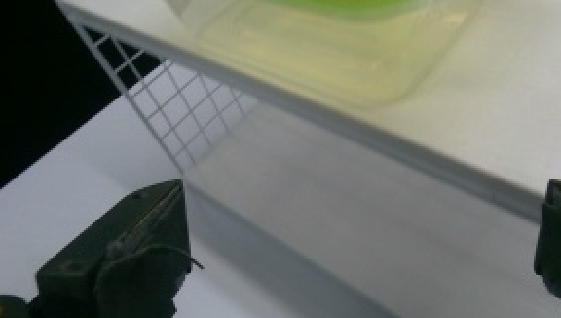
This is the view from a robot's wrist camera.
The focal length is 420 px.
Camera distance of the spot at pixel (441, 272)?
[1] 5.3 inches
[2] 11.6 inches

[2] 11.6 inches

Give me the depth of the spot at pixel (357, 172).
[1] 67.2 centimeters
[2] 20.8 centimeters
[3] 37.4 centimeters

[3] 37.4 centimeters

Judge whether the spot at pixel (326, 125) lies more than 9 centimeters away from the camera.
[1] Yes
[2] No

[1] Yes

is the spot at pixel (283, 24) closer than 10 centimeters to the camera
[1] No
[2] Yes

[1] No

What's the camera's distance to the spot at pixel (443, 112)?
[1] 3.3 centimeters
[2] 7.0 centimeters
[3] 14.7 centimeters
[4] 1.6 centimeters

[3] 14.7 centimeters

